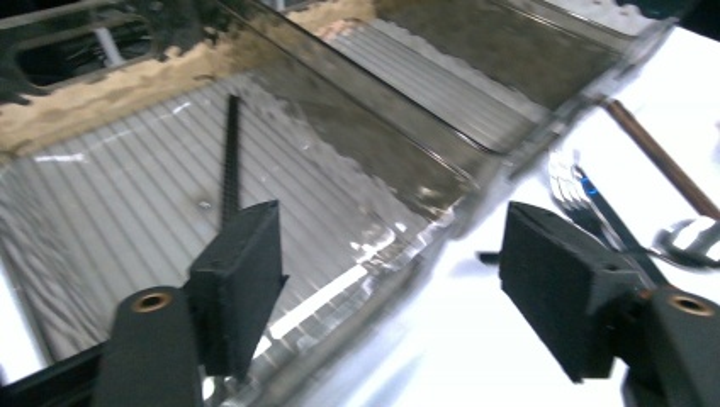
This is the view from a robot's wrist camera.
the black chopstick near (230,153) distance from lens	10.2 inches.
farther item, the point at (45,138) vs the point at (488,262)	The point at (45,138).
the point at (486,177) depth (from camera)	7.0 inches.
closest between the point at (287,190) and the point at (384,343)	The point at (384,343).
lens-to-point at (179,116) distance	11.1 inches.
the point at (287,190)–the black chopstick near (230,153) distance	2.1 inches.
